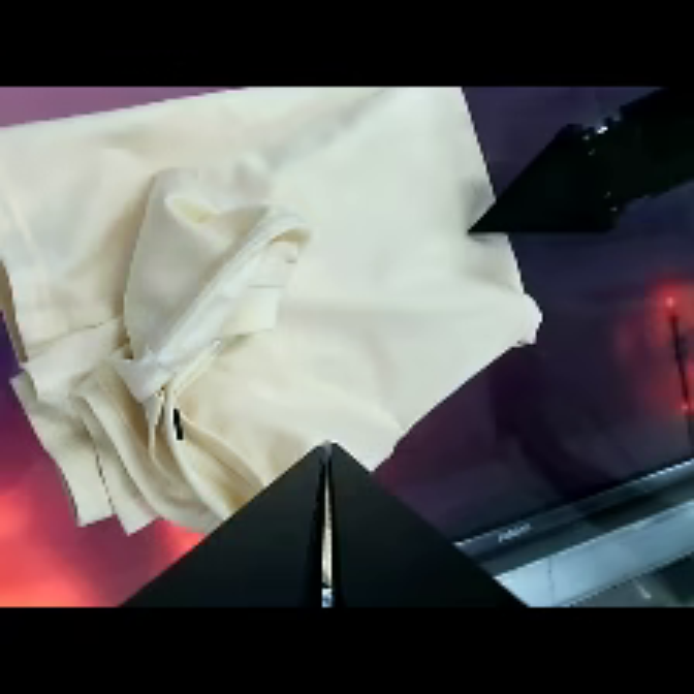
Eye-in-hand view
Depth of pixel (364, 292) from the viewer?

about 46.2 cm

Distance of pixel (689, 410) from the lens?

about 59.5 cm

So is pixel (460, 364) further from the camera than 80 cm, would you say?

no

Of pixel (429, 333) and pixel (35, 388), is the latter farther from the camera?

no

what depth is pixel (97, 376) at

about 39.9 cm

